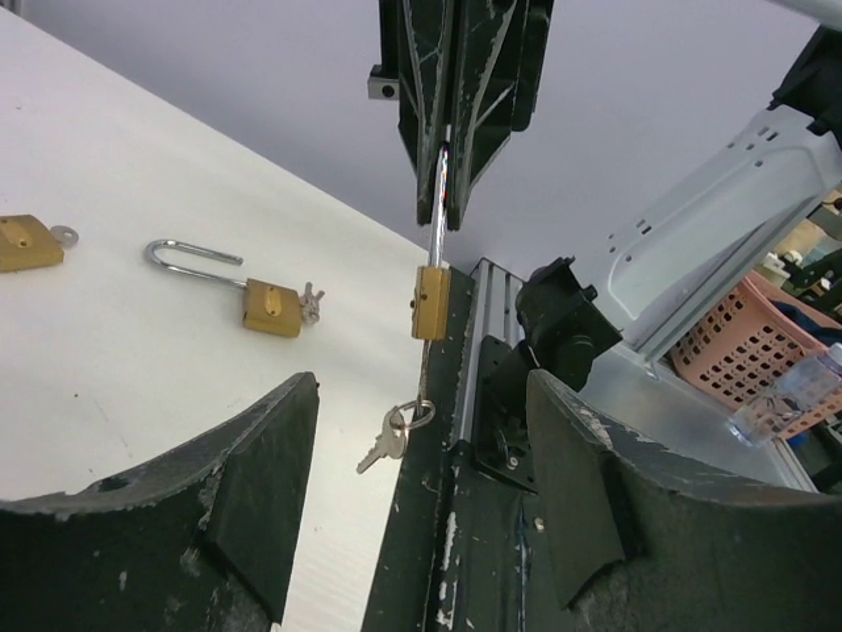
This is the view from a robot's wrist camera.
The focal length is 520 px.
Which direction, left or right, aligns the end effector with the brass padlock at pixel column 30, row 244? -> Left
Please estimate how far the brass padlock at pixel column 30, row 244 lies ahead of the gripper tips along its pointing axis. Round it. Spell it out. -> Eighteen centimetres
